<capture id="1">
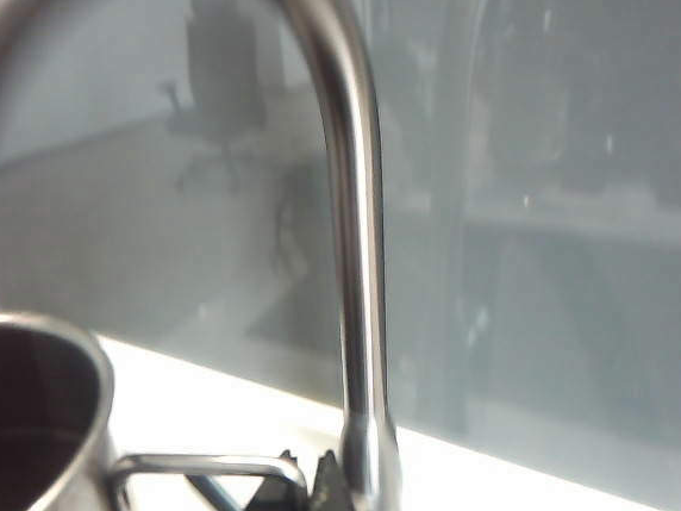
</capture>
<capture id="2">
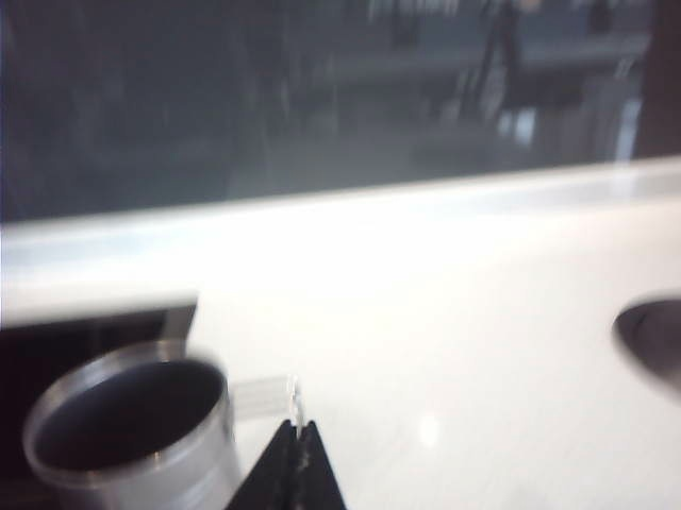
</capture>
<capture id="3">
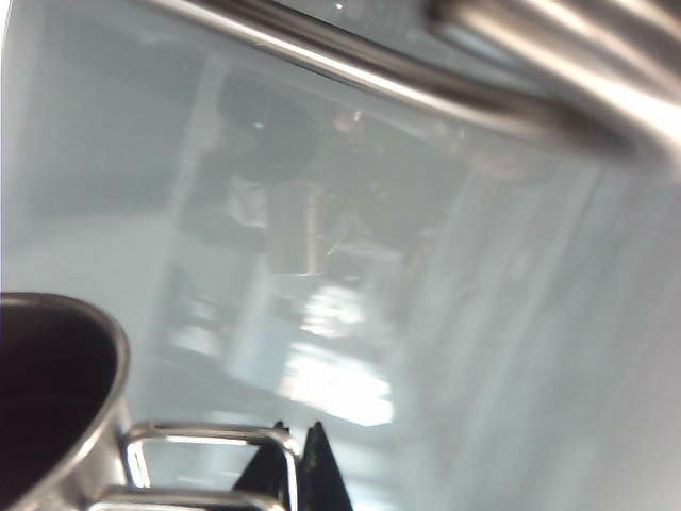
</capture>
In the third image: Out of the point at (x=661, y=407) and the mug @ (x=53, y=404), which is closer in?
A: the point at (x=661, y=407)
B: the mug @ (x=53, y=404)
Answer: B
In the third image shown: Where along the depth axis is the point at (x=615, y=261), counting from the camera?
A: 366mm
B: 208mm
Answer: A
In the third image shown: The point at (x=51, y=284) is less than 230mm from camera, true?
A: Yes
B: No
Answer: B
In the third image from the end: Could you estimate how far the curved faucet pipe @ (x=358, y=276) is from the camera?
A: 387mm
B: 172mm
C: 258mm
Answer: C
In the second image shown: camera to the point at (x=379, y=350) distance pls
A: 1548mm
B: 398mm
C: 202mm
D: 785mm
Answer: B
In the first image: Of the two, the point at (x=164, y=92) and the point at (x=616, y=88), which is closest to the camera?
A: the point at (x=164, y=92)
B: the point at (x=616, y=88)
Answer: B
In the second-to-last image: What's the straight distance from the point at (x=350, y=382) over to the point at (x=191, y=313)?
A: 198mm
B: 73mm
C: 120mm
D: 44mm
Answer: A
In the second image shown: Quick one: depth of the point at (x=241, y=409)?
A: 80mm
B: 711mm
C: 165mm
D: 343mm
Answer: D
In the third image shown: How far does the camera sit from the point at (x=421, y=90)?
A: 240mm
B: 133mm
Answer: A
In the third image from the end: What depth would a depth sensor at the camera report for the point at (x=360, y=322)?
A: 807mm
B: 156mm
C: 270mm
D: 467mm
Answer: C
